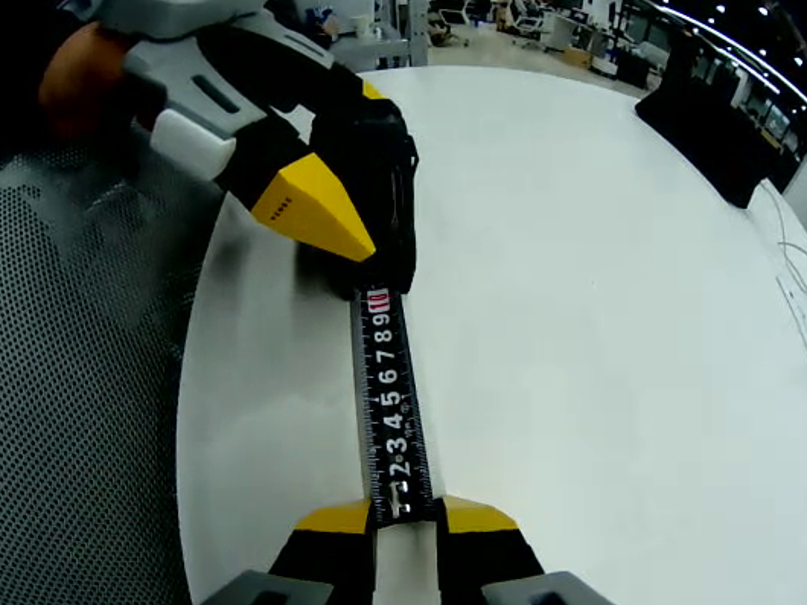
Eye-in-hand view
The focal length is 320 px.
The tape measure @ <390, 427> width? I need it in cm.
about 2.5 centimetres
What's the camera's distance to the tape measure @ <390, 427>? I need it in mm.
about 129 millimetres
